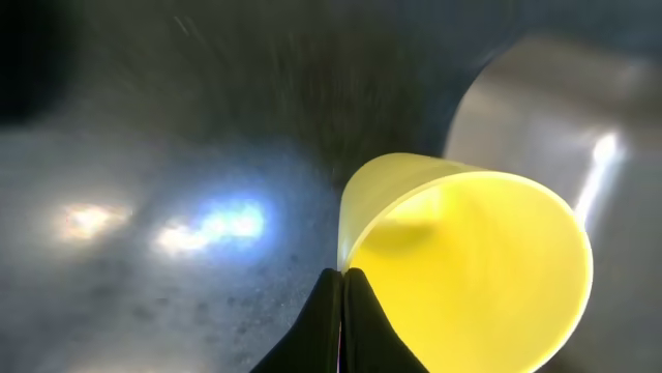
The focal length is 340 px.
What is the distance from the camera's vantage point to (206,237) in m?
0.208

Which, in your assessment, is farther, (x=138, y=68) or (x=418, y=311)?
(x=138, y=68)

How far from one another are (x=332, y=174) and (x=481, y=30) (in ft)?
0.478

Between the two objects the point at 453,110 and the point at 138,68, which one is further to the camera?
the point at 453,110

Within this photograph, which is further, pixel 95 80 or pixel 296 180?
pixel 296 180

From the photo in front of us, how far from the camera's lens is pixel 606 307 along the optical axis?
1.146 ft

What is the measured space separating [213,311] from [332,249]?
0.089 meters

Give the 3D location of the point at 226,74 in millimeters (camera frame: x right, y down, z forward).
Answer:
(-56, -65, 192)

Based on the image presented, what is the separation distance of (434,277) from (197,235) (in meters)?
0.140

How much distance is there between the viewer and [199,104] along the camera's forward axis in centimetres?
19.1

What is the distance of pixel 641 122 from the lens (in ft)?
1.011

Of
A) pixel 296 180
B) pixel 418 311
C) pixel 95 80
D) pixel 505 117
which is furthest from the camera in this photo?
pixel 505 117

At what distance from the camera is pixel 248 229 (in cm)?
21.5

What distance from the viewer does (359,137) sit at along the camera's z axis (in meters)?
0.225

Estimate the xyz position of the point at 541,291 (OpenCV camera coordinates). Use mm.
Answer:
(79, 38, 121)

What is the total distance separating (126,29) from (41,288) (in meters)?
0.149

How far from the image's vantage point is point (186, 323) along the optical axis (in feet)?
0.708

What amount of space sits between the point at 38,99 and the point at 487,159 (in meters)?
0.289

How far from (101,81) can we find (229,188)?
8.7cm

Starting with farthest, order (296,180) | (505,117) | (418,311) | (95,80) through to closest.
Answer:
(505,117), (296,180), (95,80), (418,311)

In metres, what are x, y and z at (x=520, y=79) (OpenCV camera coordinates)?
(0.150, -0.082, 0.254)

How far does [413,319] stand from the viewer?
5.52 inches

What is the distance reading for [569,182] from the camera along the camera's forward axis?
0.295 m
